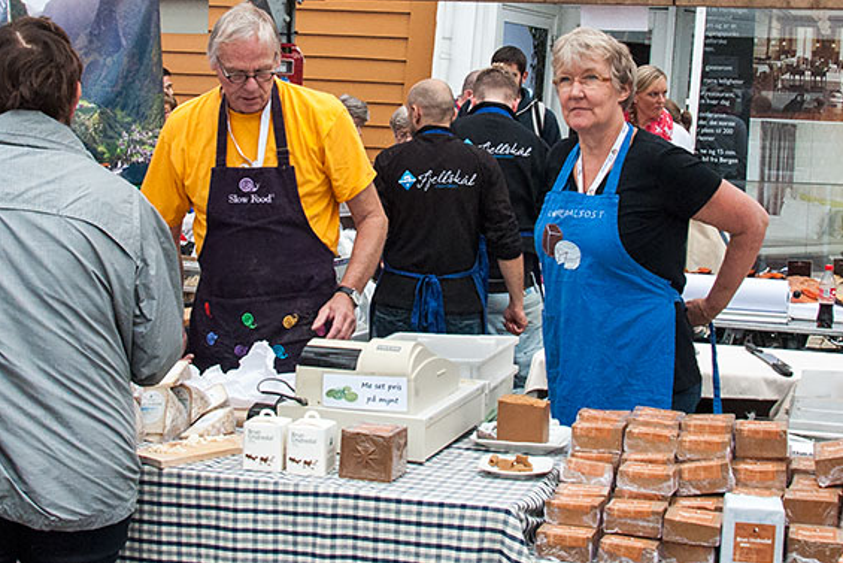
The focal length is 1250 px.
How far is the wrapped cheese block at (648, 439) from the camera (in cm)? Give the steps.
Endpoints: (625, 439), (677, 443)
True size ≈ 11.4 cm
Size in the image = √((677 - 625)² + (443 - 439)²) = 52 px
Depth = focal length · true size / size in the image = 1250 · 11.4 / 52 = 274.0 cm
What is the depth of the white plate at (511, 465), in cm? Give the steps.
Endpoints: (478, 463), (552, 468)
True size ≈ 16.6 cm
Size in the image = √((552 - 478)² + (468 - 463)²) = 74 px
Depth = focal length · true size / size in the image = 1250 · 16.6 / 74 = 280.4 cm
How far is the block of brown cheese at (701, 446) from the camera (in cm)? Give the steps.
Endpoints: (677, 448), (731, 448)
True size ≈ 11.6 cm
Size in the image = 731 - 677 = 54 px
Depth = focal length · true size / size in the image = 1250 · 11.6 / 54 = 268.5 cm
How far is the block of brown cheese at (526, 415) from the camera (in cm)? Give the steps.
Endpoints: (496, 418), (550, 418)
True size ≈ 12.6 cm
Size in the image = 550 - 496 = 54 px
Depth = focal length · true size / size in the image = 1250 · 12.6 / 54 = 291.7 cm
